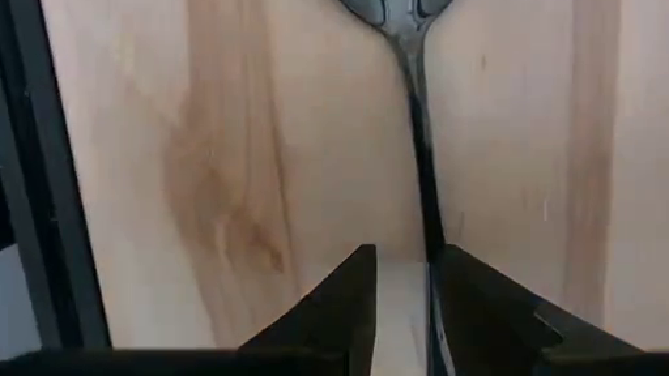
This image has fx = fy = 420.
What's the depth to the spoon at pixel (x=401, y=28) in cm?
9.9 centimeters

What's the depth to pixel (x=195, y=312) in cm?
12.3 centimeters

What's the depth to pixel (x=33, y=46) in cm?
10.9 centimeters

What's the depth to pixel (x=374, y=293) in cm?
8.7 centimeters

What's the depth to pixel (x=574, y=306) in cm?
11.2 centimeters

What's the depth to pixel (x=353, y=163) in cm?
11.0 centimeters

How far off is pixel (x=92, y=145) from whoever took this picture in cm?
11.4 centimeters

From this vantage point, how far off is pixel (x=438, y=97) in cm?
10.4 centimeters

